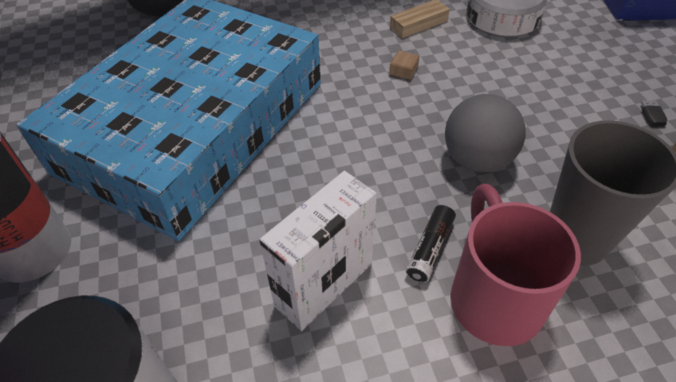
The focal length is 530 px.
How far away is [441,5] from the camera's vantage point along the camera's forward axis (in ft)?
2.024

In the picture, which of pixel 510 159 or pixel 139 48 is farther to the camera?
pixel 139 48

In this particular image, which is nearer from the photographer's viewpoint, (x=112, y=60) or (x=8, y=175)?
(x=8, y=175)

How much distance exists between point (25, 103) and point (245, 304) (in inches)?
13.25

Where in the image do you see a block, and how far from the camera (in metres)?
(419, 18), 0.600 metres

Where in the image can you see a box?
(320,248)

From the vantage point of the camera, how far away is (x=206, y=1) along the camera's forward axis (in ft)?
1.789

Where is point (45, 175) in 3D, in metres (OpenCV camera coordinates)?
(-0.261, -0.014, 0.478)

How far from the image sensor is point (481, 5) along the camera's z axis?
23.11 inches

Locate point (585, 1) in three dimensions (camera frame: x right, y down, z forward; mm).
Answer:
(300, -230, 647)

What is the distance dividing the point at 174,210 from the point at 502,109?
0.270 meters

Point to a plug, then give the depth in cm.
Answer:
(654, 113), 50.8 cm

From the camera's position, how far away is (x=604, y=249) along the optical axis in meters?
0.389

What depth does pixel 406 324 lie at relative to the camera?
1.254 feet

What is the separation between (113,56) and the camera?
0.488 meters

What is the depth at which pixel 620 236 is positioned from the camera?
1.230 feet

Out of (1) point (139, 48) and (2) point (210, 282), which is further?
(1) point (139, 48)

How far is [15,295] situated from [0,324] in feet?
0.076

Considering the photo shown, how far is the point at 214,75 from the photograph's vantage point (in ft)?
1.538

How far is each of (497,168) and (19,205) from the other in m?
0.361
